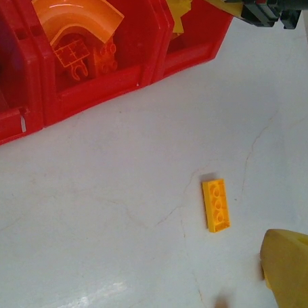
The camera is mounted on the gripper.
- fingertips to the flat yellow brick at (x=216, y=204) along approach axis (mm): 204
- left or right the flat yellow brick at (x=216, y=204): right
